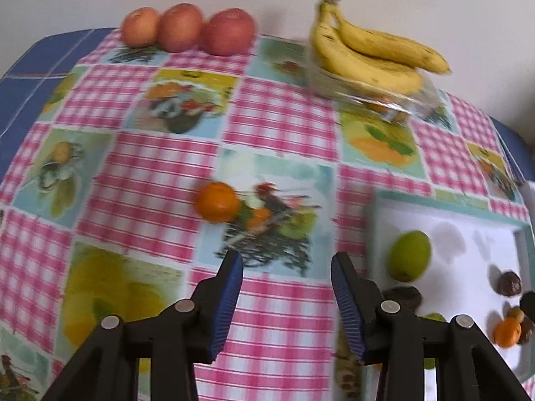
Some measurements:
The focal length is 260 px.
Is a finger opening of 1.7 centimetres too small for the small orange at 217,203? Return a boolean. Answer: true
The small orange at 217,203 stays where it is. Does the green fruit at 409,256 need to be moved left or right to reach it? Answer: left
The small orange at 217,203 stays put; if you carried the white tray at 474,243 there, would you move it right or left across the image? Answer: left
